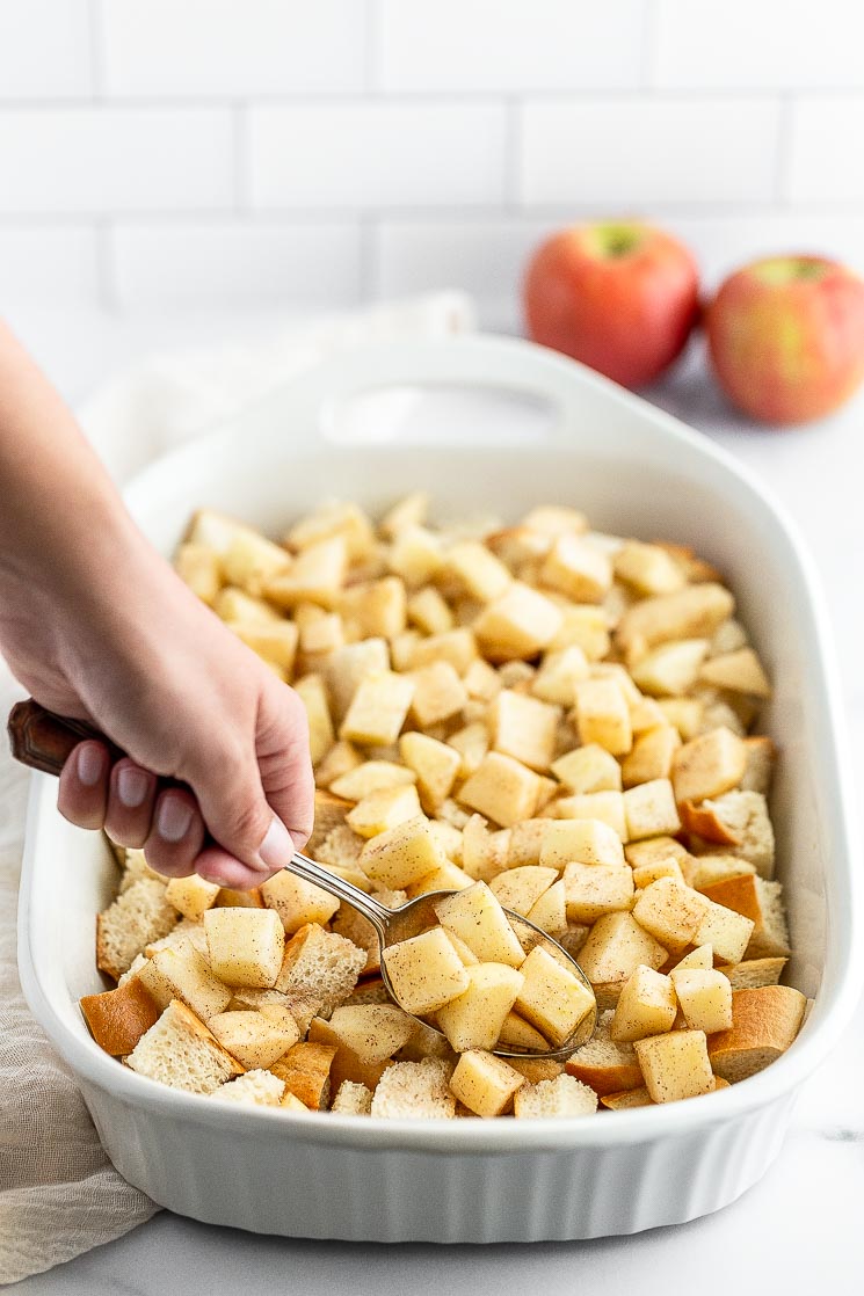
### Is it the red apple at pixel <612, 298> or the spoon handle at pixel <65, 734> that's farther from the camera?
A. the spoon handle
B. the red apple
B

### Planning a pinch grasp on the red apple at pixel <612, 298>: how wide is it?
A. 25.8 cm
B. 7.9 cm
C. 14.3 cm
D. 46.5 cm
B

### wondering how long the white subway tile at pixel <650, 150> is
A. 9.8 cm
B. 13.8 cm
B

